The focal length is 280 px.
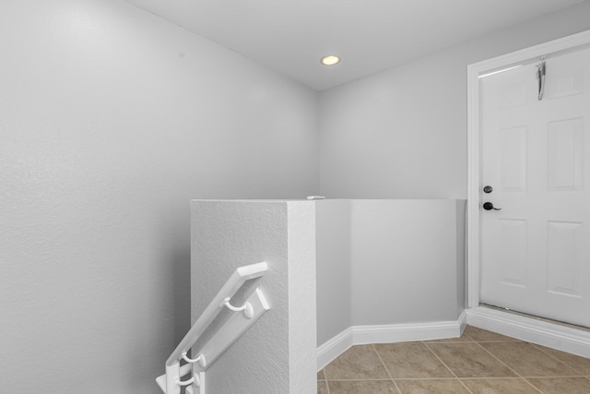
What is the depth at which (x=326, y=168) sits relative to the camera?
323 cm

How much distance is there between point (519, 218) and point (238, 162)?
2.25m

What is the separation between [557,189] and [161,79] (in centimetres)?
286

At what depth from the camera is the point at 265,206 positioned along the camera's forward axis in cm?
105

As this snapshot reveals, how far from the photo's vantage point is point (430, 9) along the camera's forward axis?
1867 mm

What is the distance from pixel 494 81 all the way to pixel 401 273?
1.67 m

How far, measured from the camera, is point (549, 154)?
1976 millimetres

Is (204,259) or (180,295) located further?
(180,295)

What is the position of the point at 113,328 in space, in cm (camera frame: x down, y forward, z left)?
(80, 170, 109)

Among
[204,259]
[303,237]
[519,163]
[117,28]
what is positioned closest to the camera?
[303,237]

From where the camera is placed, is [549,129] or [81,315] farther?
[549,129]

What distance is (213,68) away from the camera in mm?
2244

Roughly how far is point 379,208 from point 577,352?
1544 mm

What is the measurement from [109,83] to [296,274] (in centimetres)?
164

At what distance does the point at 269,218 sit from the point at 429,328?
1782mm

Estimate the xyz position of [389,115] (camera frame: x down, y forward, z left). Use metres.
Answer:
(-0.79, 2.72, -0.92)

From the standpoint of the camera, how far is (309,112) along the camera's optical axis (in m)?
3.16

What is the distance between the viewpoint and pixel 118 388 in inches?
67.1

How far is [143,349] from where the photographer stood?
5.98 ft

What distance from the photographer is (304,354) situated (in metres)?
1.03

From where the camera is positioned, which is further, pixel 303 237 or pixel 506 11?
pixel 506 11

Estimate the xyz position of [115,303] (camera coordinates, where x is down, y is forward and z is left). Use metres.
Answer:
(0.64, 1.70, 1.09)

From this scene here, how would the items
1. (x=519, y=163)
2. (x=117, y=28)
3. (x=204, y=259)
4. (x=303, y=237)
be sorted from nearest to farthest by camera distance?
(x=303, y=237), (x=204, y=259), (x=117, y=28), (x=519, y=163)
